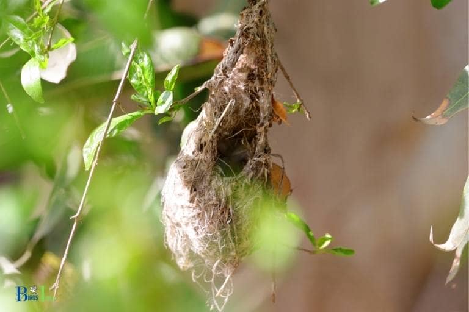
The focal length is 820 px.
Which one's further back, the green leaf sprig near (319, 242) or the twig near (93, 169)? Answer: the green leaf sprig
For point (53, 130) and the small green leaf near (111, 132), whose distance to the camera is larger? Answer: point (53, 130)
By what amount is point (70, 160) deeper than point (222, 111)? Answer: 25.9 cm
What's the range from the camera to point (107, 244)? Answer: 83.7 cm
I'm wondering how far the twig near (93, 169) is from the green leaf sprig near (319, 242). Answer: 20.8 cm
